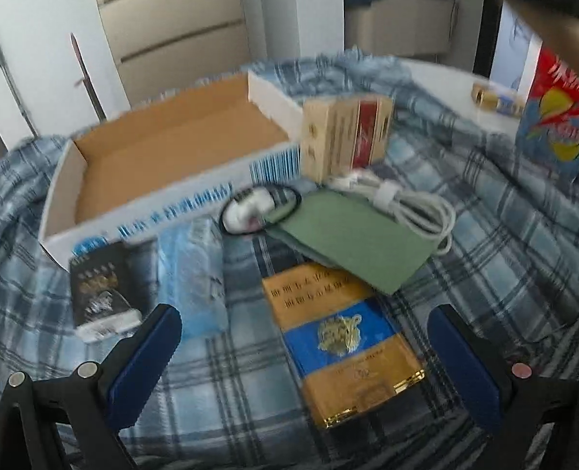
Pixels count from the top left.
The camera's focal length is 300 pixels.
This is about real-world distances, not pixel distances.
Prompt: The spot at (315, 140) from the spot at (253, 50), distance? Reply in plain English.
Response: 1621 millimetres

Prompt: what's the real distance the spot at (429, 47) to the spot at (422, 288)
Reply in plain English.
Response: approx 1797 millimetres

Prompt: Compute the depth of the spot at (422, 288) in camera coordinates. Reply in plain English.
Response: I'd estimate 170 millimetres.

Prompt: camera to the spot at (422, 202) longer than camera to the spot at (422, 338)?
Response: Yes

